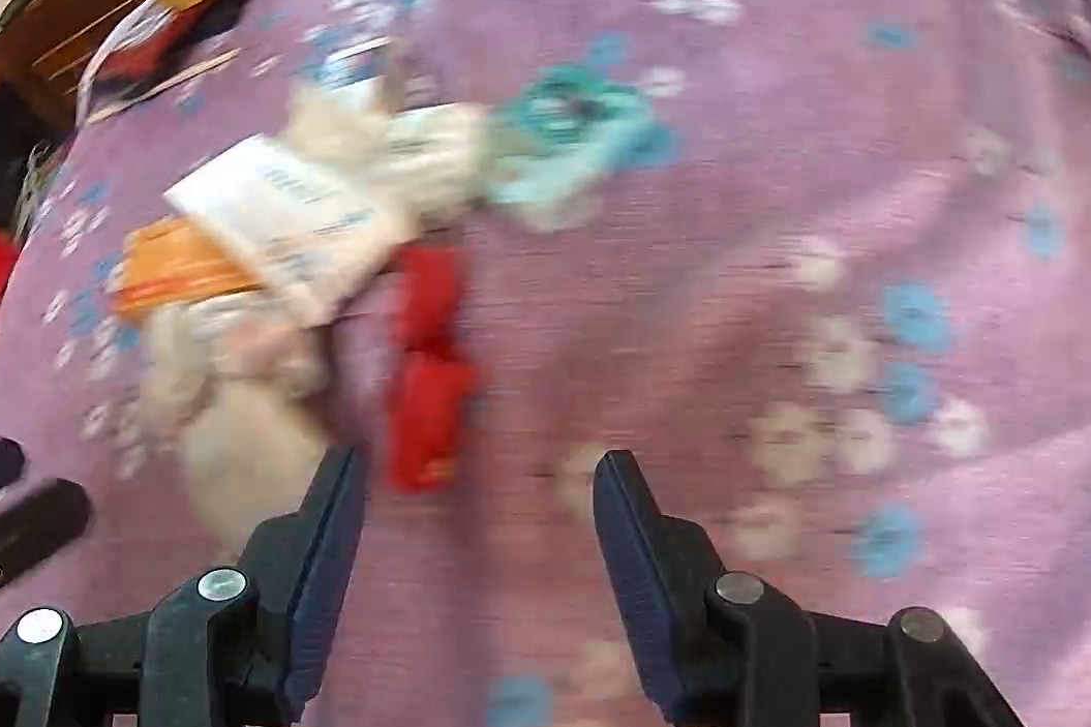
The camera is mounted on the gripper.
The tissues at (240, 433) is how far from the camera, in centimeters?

20.4 cm.

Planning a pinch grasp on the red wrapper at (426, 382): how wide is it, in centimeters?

It measures about 2.9 cm.

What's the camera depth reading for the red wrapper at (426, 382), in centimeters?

That's 20.5 cm.

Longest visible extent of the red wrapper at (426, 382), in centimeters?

I make the red wrapper at (426, 382) about 8.7 cm.

